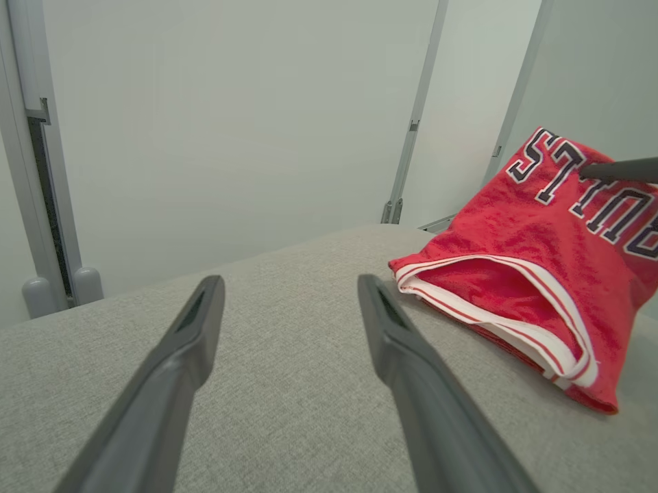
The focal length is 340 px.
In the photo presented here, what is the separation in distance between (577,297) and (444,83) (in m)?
1.032

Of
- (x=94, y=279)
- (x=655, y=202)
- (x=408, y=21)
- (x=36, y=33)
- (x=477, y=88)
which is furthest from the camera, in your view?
(x=477, y=88)

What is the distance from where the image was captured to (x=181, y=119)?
0.556m

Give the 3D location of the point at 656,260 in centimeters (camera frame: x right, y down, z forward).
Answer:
(25.3, 1.1, 27.1)

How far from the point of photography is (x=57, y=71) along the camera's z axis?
40.8cm

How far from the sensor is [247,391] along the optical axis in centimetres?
19.9

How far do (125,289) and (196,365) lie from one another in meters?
0.619

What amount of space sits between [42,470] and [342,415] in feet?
0.500

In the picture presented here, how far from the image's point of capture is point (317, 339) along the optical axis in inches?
10.05

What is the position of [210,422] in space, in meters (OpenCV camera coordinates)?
(-0.065, 0.097, 0.175)

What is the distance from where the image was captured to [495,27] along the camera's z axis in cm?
110.4

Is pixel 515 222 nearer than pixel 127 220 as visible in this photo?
Yes

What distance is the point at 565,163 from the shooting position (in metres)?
0.314

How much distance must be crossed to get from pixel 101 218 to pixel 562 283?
609mm

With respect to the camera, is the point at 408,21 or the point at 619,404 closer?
the point at 619,404

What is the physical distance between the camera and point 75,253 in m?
0.503

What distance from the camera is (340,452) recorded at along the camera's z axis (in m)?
0.172

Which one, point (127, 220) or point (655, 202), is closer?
point (655, 202)

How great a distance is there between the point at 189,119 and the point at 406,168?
0.776 metres

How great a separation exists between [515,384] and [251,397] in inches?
7.78

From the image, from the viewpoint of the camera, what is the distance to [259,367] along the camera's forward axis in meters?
0.219

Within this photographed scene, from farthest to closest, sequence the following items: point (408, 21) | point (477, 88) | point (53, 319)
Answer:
point (477, 88) > point (408, 21) > point (53, 319)

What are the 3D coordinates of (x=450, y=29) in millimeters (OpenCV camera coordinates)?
(354, -636, 1019)
